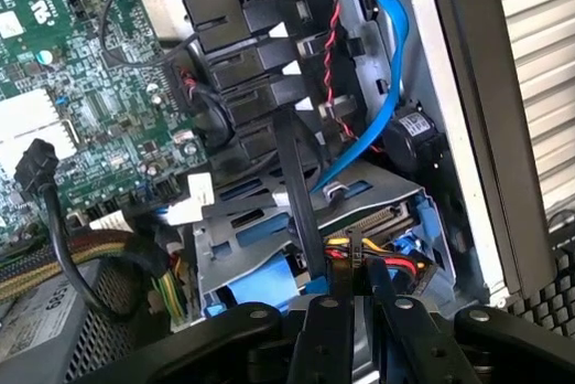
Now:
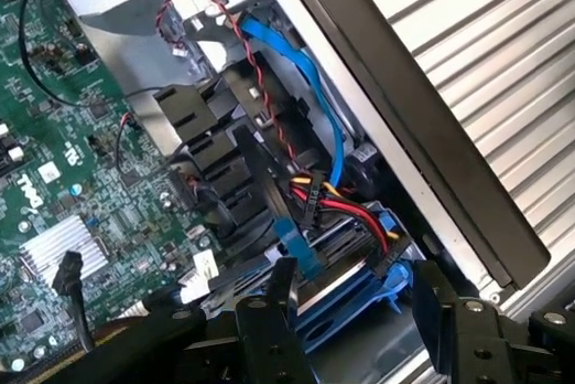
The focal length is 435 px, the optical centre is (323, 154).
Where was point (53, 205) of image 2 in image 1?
[11, 68]
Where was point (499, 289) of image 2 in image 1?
[507, 295]
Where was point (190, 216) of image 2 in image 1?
[178, 117]
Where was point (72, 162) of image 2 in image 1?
[40, 19]
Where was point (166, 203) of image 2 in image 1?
[155, 98]
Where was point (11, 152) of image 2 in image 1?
out of view
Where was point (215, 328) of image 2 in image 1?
on the gripper
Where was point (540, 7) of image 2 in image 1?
out of view
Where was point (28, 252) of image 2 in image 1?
out of view
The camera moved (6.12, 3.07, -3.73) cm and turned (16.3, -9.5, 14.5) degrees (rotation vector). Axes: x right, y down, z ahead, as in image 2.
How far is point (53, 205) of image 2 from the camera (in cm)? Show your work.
Same point in image 1: (11, 68)
Lens distortion: small
Without the rotation = (11, 68) rotated by (-16.3, 9.5, -14.5) degrees = (112, 259)
Disparity in x = 112 - 53 = 59 px
Pixels from centre = 112 - 323 = -211 px
Depth = (focal length * move right - pixels from centre * move ahead) / disparity = (435 * 6.12 - (-211) * (-3.73)) / 59 = (2662.2 - 787.03) / 59 = 1875.17 / 59 = 31.8 cm
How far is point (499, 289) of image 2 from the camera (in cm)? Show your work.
Same point in image 1: (507, 295)
Lens distortion: small
Without the rotation = (507, 295) rotated by (-16.3, 9.5, -14.5) degrees = (690, 396)
Disparity in x = 690 - 499 = 191 px
Pixels from centre = 690 - 323 = 367 px
Depth = (focal length * move right - pixels from centre * move ahead) / disparity = (435 * 6.12 - 367 * (-3.73)) / 191 = (2662.2 - (-1368.91)) / 191 = 4031.11 / 191 = 21.1 cm
